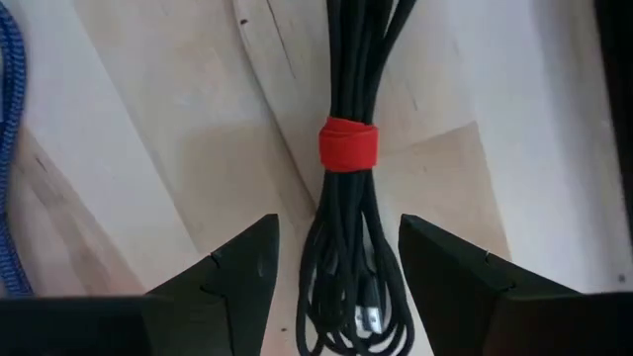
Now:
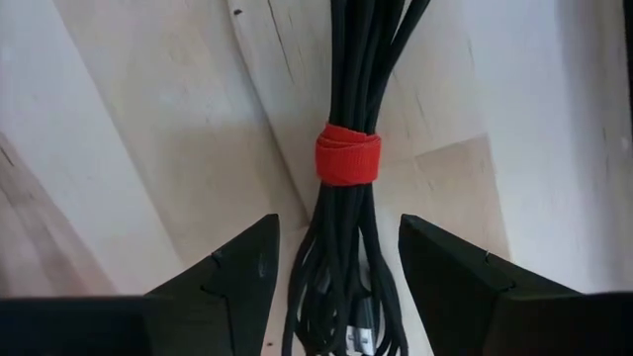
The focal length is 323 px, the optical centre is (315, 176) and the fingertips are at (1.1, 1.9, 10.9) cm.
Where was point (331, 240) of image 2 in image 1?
[337, 224]
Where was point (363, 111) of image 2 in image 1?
[360, 102]
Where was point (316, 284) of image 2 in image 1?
[325, 266]
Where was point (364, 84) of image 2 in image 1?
[360, 79]
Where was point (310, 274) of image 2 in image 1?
[318, 258]
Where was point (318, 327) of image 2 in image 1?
[329, 309]
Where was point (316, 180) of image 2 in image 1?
[320, 168]
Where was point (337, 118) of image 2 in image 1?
[337, 110]
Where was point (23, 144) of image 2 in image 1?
[54, 150]
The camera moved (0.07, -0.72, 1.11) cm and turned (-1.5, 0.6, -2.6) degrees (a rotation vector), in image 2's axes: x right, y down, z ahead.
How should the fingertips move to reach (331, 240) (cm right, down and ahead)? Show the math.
Match in image 1: (337, 224)
Lens distortion: small
Corrected for the turn = (337, 224) rotated by (1.5, -0.6, 2.6) degrees = (332, 216)
Parallax in y = 216 - 240 = -24 px
Pixels from centre = 216 - 176 = 40 px
Depth = (focal length · move down - pixels from centre · move ahead) / parallax = (323 · (-0.72) - 40 · 1.11) / (-24) = (-232.56 - 44.4) / (-24) = -276.96 / (-24) = 11.5 cm
Right of the camera = (x - centre x) · depth / focal length = (331 - 315) · 11.5 / 323 = 0.6 cm
Down from the camera = (y - centre y) · depth / focal length = (240 - 176) · 11.5 / 323 = 2.3 cm
From the fingertips = (right, down, depth) - fingertips = (0.6, 2.3, 11.5) - (1.1, 1.9, 10.9) = (-0.5, 0.4, 0.6) cm
Between the fingers? yes
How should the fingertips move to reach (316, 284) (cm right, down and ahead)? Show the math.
Match in image 1: (325, 266)
Lens distortion: small
Corrected for the turn = (325, 266) rotated by (1.5, -0.6, 2.6) degrees = (318, 257)
Parallax in y = 257 - 284 = -27 px
Pixels from centre = 257 - 176 = 81 px
Depth = (focal length · move down - pixels from centre · move ahead) / parallax = (323 · (-0.72) - 81 · 1.11) / (-27) = (-232.56 - 89.91) / (-27) = -322.47 / (-27) = 11.9 cm
Right of the camera = (x - centre x) · depth / focal length = (316 - 315) · 11.9 / 323 = 0.0 cm
Down from the camera = (y - centre y) · depth / focal length = (284 - 176) · 11.9 / 323 = 4.0 cm
From the fingertips = (right, down, depth) - fingertips = (0.0, 4.0, 11.9) - (1.1, 1.9, 10.9) = (-1.1, 2.1, 1.0) cm
Between the fingers? no
